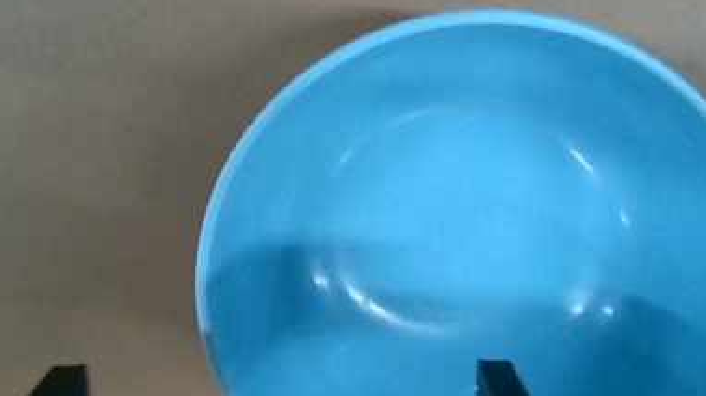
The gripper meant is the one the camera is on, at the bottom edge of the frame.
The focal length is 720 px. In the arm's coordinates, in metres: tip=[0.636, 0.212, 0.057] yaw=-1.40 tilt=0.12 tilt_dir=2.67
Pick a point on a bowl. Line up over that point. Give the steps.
Bowl: at (511, 233)
Spot straight below the gripper: (304, 305)
Gap right in the picture ≈ 0.060 m
Gap up in the picture ≈ 0.016 m
Picture right, in the arm's axes = (cos(yaw), sin(yaw)) = (cos(-1.40), sin(-1.40)) = (0.170, -0.985)
Picture up, in the arm's axes = (-sin(yaw), cos(yaw)) = (0.985, 0.170)
Move = gap right × picture right + gap up × picture up = 0.060 × (0.170, -0.985) + 0.016 × (0.985, 0.170) = (0.026, -0.056) m
Target = tip + move = (0.636, 0.212) + (0.026, -0.056) = (0.662, 0.156) m
Distance to move = √(0.026² + (-0.056)²) = 0.062 m
Lined up already (within 0.02 m)? 0.062 ≥ 0.02, so no
